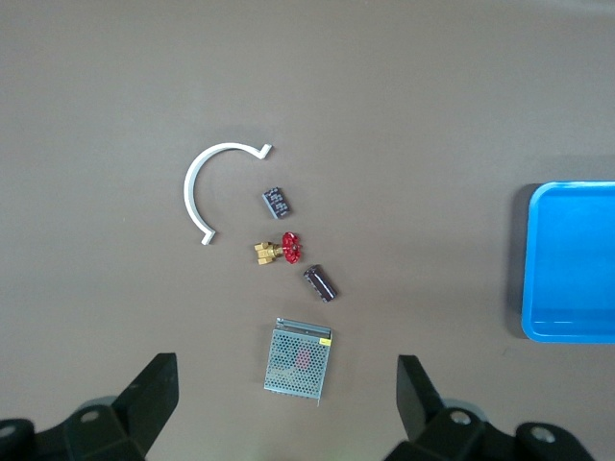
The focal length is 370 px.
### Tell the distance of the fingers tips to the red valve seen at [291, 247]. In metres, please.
roughly 0.436 metres

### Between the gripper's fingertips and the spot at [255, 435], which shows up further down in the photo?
the spot at [255, 435]

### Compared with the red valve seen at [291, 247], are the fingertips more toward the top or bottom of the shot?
bottom

